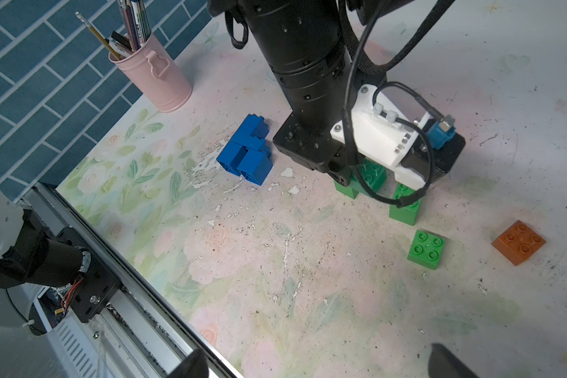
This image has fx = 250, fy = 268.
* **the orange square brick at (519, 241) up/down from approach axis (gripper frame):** 51 millimetres down.
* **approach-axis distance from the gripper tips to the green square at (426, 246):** 174 millimetres.
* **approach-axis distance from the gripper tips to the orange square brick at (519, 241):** 158 millimetres.
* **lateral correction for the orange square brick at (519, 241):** Right.
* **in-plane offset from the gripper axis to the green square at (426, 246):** 128 millimetres right and 67 millimetres down.
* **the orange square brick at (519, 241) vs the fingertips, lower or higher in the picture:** Higher.
